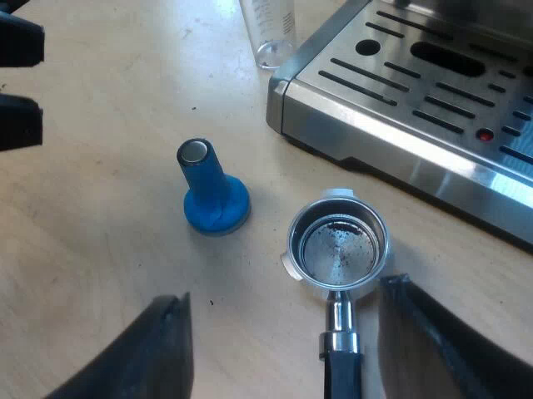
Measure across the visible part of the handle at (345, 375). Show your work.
Real size ≈ 2.0 cm
Edges: (325, 375), (361, 375)
Size in the image = 361 - 325 = 36 px
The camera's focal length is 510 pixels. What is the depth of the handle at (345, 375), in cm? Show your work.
Depth = focal length * real size / size in the image = 510 * 2.0 / 36 = 28.3 cm
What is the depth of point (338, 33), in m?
0.404
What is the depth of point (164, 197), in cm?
41.1
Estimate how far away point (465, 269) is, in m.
0.340
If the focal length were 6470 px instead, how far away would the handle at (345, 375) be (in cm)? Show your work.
Depth = focal length * real size / size in the image = 6470 * 2.0 / 36 = 359.4 cm
